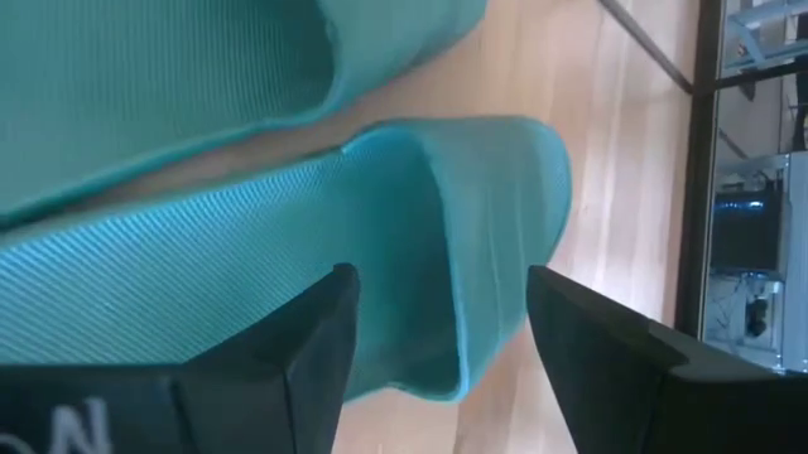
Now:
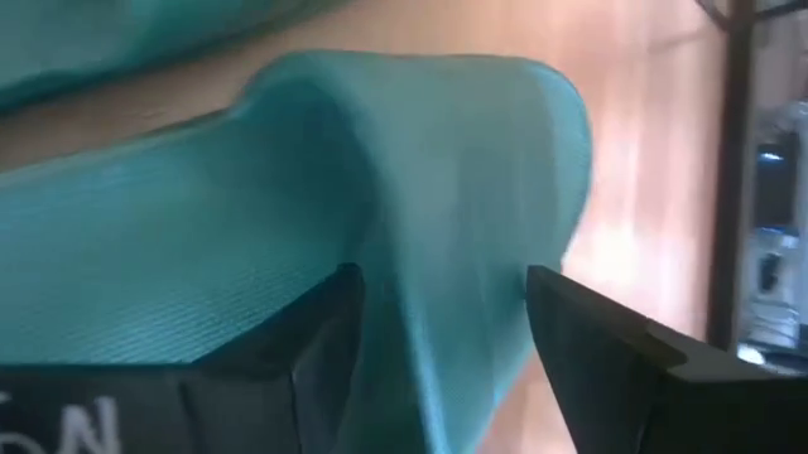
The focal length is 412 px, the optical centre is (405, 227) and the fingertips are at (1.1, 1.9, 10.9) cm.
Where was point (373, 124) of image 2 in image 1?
[437, 164]
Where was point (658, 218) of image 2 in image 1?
[629, 247]
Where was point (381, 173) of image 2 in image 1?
[442, 198]
